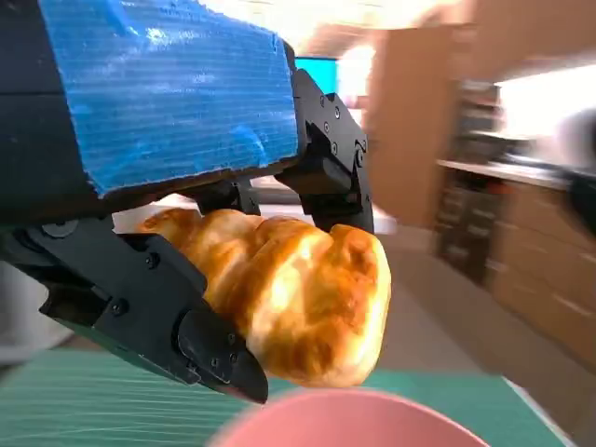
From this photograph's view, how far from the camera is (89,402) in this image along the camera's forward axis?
1.183ft

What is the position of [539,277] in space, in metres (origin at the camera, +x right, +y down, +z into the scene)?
(1.296, 0.278, 1.932)

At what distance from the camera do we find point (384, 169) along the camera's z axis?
388.5 centimetres

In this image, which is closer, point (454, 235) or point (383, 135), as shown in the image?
point (454, 235)

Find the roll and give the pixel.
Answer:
(290, 308)

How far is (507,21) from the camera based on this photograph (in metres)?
2.506

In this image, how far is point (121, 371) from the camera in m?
0.413

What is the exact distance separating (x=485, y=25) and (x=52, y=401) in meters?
3.401

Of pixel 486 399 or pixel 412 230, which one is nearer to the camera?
pixel 486 399

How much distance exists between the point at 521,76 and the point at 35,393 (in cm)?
285.3

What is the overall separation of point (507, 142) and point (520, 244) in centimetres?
96.2

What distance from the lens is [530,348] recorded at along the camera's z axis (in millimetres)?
1783

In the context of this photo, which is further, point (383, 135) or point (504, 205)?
point (383, 135)

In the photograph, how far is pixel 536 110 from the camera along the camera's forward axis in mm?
2483

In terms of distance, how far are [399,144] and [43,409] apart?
3756 mm

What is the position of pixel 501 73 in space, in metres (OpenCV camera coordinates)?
(1.431, -1.069, 2.531)

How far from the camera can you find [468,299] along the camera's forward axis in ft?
7.656

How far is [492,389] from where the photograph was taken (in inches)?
17.01
